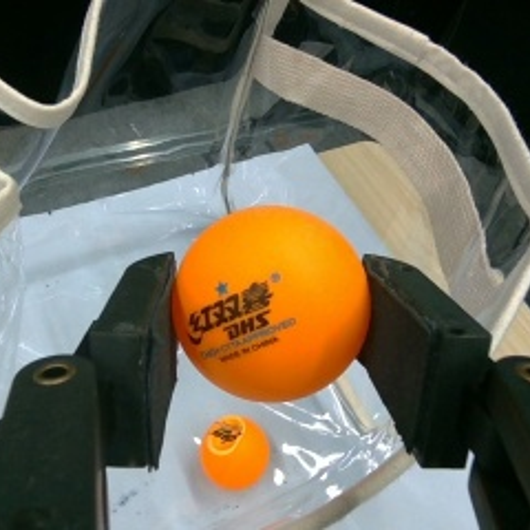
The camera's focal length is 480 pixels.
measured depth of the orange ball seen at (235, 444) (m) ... 0.26
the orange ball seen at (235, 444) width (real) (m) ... 0.04
